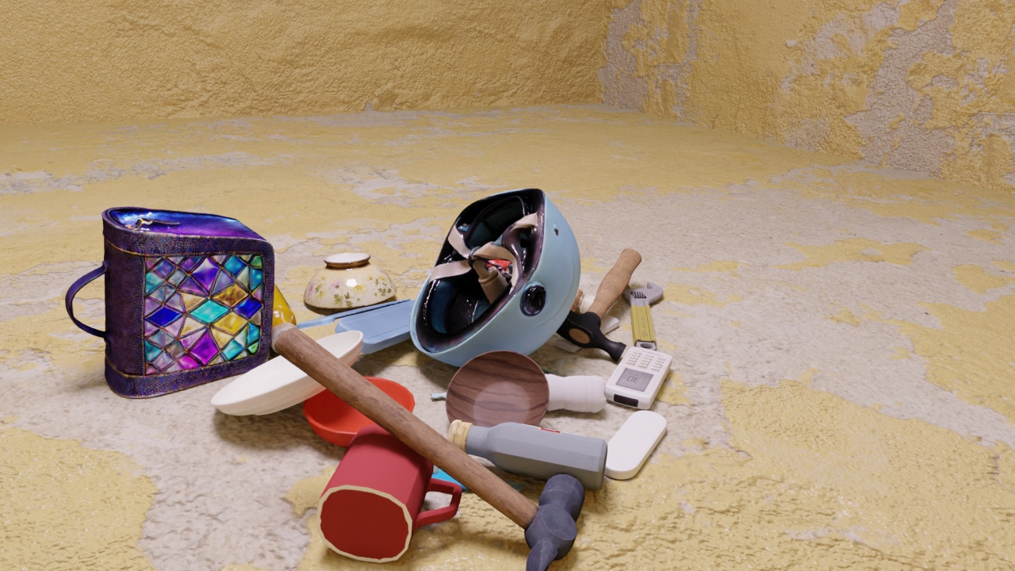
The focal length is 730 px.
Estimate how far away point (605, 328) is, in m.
1.074
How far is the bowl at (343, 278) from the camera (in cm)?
114.2
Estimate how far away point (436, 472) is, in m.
0.739
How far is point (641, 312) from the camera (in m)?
1.134
